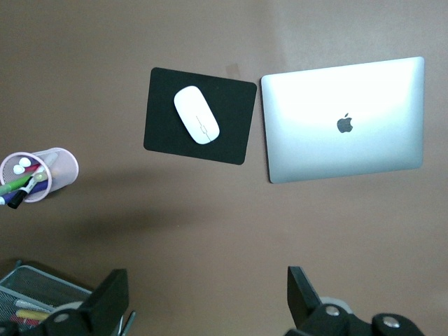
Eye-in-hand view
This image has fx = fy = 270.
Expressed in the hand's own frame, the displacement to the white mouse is 57 mm left, 159 mm up and 361 mm forward.
